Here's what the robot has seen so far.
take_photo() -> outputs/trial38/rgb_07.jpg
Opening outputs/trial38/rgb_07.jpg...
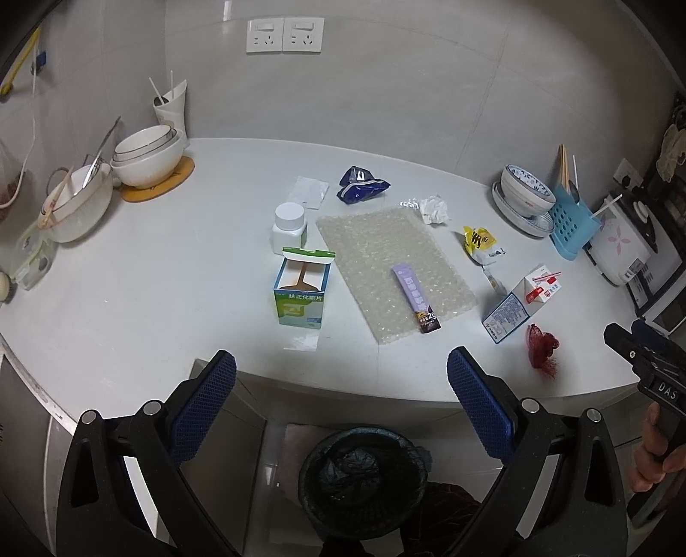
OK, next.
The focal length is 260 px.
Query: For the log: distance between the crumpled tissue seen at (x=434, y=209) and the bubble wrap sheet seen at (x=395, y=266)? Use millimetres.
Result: 163 mm
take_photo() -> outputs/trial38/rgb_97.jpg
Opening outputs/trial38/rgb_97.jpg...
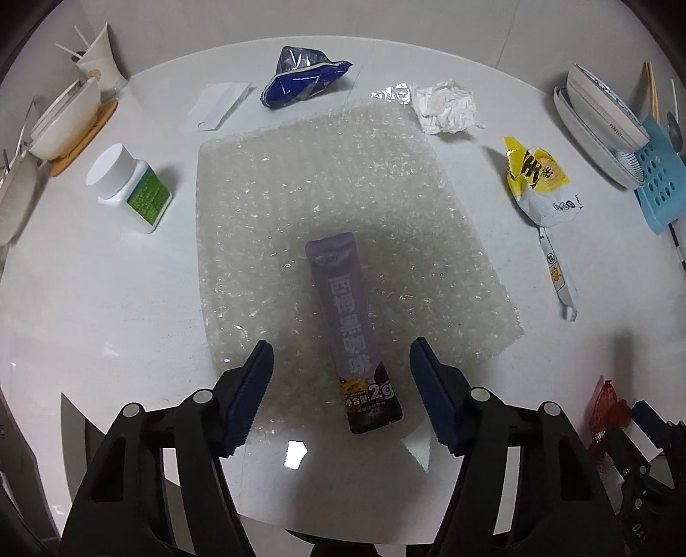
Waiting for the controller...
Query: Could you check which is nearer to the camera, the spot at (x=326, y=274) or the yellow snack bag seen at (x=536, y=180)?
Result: the spot at (x=326, y=274)
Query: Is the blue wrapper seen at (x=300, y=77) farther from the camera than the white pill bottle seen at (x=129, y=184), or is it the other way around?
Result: the blue wrapper
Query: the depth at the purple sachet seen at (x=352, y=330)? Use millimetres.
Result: 126 mm
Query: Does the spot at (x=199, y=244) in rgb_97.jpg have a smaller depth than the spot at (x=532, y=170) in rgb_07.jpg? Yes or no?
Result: yes
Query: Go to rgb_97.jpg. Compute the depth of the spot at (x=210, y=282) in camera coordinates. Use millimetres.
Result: 149 mm
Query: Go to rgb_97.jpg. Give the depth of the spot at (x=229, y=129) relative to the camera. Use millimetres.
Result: 196 mm
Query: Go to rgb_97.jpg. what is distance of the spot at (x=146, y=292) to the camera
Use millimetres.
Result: 148 mm
